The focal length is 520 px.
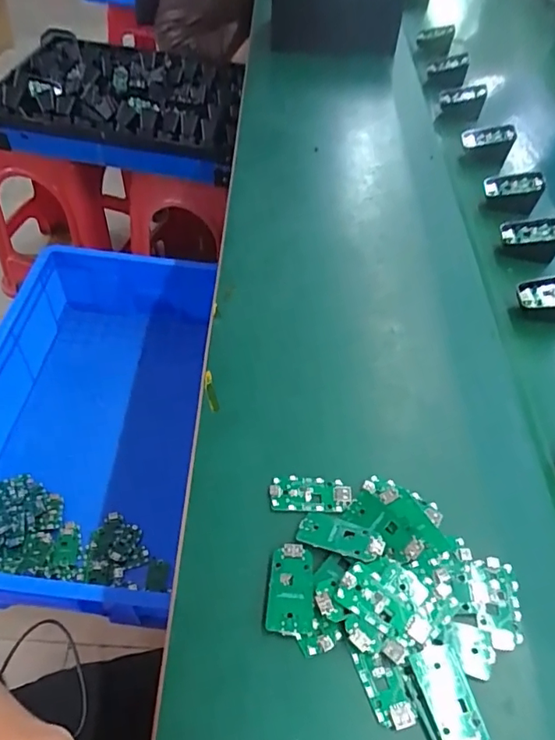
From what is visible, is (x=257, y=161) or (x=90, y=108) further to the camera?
(x=90, y=108)

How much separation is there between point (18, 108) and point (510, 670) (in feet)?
4.454

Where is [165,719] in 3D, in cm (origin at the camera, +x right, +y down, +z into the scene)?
(-7.1, 22.1, 29.9)

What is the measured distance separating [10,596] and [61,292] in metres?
0.634

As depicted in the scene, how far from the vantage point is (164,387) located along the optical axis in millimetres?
1045

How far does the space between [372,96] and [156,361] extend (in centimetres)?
61.2

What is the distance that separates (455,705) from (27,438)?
817mm

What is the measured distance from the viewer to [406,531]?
0.383m

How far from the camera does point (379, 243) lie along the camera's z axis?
667 mm

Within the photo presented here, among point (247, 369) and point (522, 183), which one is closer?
point (247, 369)

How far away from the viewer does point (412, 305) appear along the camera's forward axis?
23.13 inches

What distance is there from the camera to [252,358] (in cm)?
49.7

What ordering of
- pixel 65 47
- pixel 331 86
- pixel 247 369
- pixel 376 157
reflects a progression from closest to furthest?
pixel 247 369 → pixel 376 157 → pixel 331 86 → pixel 65 47

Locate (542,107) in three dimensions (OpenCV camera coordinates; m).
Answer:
(0.686, -0.670, 1.470)

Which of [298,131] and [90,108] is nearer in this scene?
[298,131]

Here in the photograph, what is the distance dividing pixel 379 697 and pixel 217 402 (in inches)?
10.77

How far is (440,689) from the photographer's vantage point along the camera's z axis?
0.311m

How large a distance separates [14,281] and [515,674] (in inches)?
62.58

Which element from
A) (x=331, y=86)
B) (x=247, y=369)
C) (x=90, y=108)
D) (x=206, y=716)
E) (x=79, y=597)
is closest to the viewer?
(x=206, y=716)

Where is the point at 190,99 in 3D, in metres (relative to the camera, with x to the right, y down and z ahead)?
(-0.207, -0.626, 1.298)

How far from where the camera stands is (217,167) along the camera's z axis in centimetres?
115.2

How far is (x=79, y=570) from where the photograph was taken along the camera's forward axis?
0.711 meters

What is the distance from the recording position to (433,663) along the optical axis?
321mm
